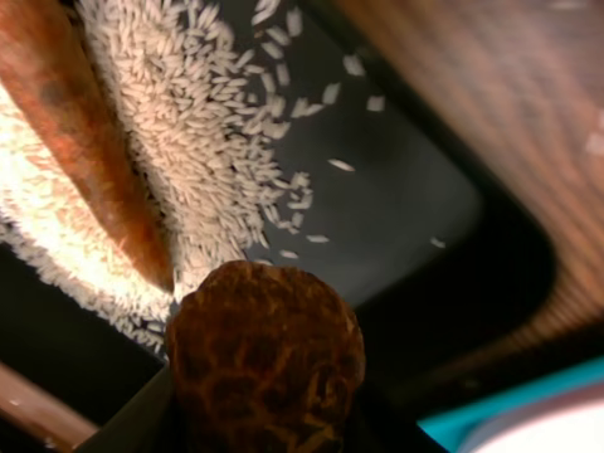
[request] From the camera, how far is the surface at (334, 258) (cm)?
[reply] 15.8 centimetres or so.
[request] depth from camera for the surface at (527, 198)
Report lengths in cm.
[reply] That's 13.9 centimetres.
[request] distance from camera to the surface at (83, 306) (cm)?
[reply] Roughly 19.1 centimetres from the viewpoint.
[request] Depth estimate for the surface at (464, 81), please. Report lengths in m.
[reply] Estimated at 0.124 metres.
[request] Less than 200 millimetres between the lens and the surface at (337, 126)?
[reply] yes
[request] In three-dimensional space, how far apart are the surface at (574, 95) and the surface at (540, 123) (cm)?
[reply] 1.1 centimetres or so.
